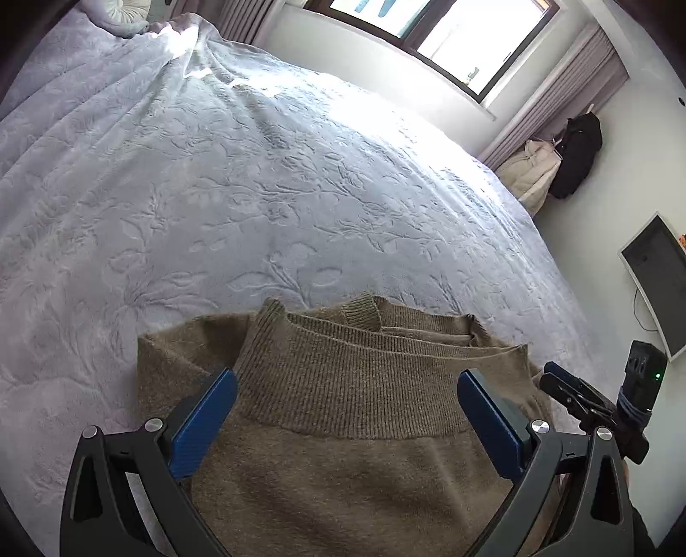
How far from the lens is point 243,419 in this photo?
124 millimetres

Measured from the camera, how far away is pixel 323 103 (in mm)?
572

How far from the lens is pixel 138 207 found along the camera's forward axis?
17.9 cm

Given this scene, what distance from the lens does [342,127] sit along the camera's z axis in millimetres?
492

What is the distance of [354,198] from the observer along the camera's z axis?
1.058ft

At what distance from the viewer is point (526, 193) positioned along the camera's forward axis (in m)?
1.343

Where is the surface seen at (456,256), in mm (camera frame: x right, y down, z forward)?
(164, -53, 363)

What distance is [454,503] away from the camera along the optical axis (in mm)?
144

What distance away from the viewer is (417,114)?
52.84 inches

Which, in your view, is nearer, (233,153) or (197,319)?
(197,319)

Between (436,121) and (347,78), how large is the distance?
24.72 inches

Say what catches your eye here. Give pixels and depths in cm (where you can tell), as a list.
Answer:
- brown knitted sweater (343, 385): 16.9 cm
- pale lilac bedspread (257, 193): 25.8 cm
- monitor (656, 274)

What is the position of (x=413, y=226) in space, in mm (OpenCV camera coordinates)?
(94, -91, 345)

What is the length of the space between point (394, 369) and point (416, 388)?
2.5cm

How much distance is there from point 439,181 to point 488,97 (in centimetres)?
156.9

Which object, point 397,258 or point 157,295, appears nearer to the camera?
point 157,295

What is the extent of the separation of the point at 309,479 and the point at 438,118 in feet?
6.062

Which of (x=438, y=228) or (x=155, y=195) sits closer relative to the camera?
(x=155, y=195)
